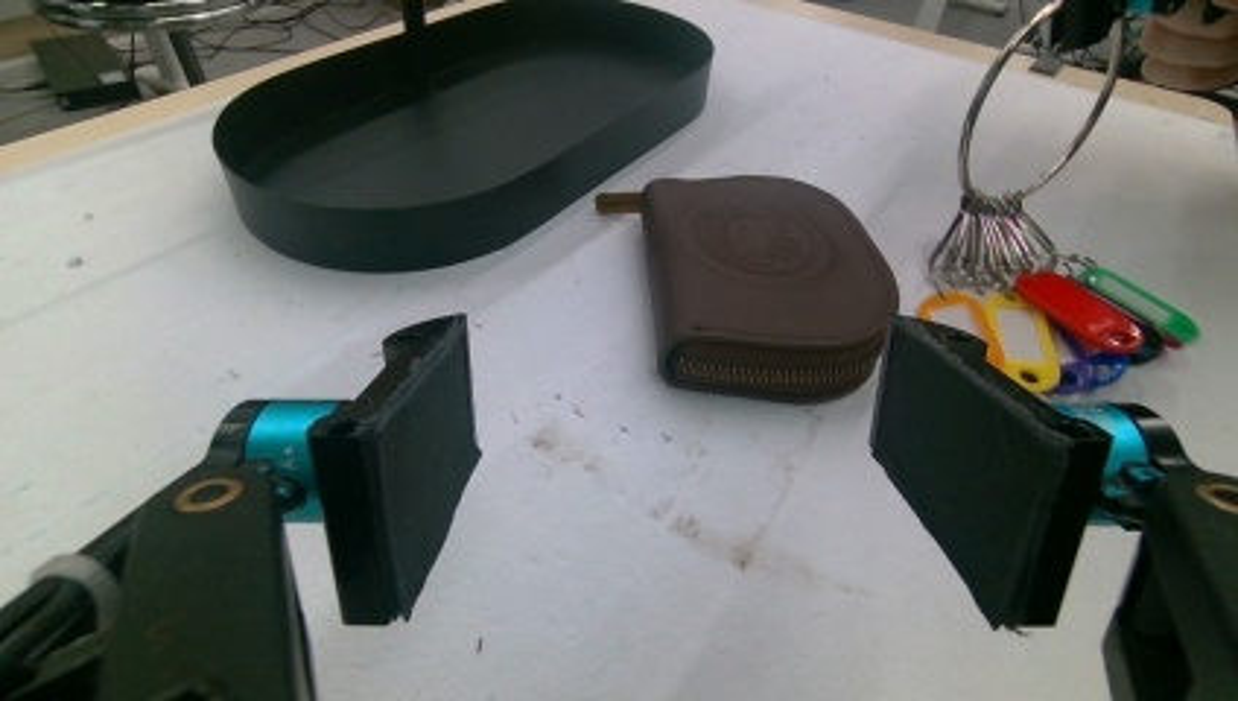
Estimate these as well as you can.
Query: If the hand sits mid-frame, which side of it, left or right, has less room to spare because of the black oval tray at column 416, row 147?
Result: left
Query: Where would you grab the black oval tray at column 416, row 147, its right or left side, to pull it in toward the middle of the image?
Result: right
